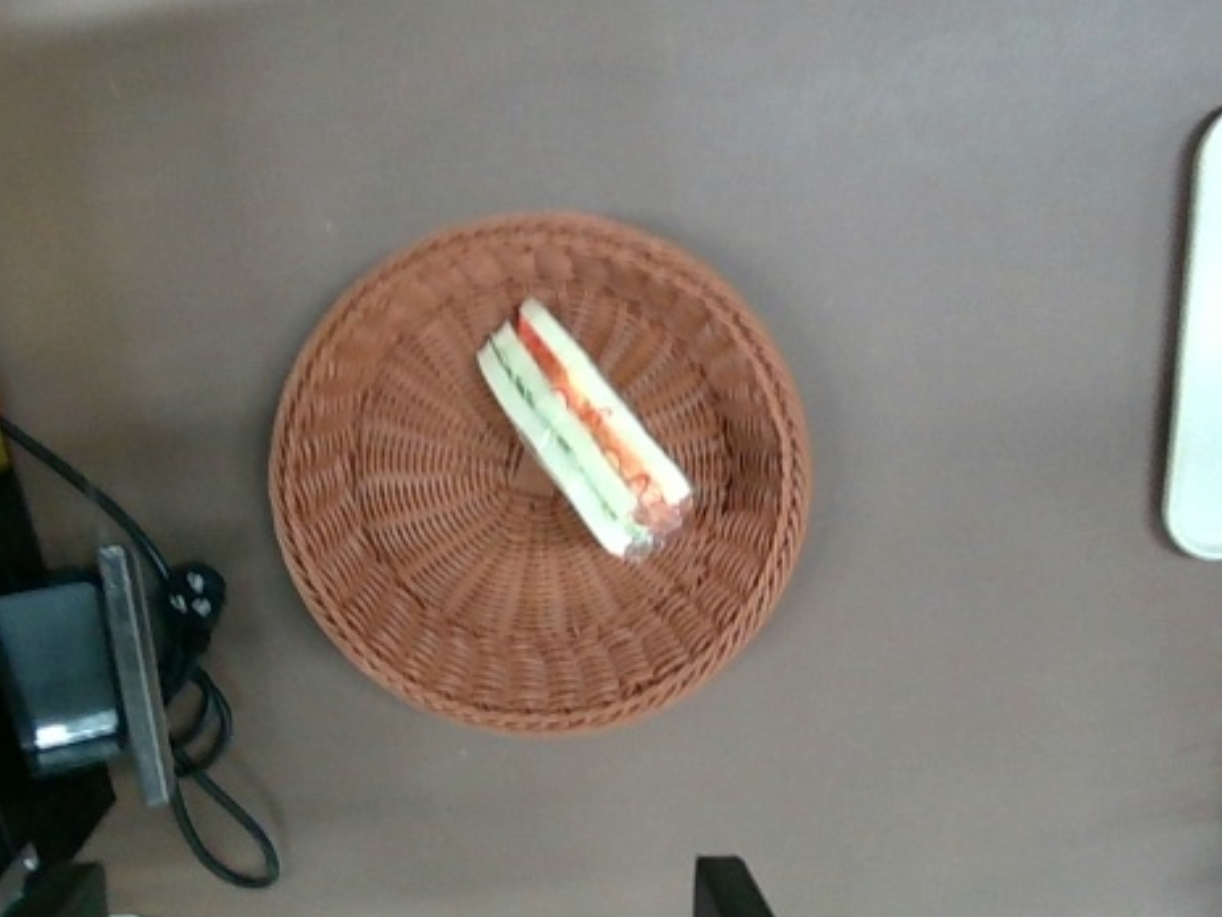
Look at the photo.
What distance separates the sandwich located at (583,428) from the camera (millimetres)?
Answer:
Close to 505 mm.
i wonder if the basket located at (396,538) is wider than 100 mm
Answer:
yes
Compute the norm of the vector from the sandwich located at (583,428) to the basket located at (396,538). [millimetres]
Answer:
Just about 156 mm.
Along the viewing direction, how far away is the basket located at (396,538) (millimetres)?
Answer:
603 mm.
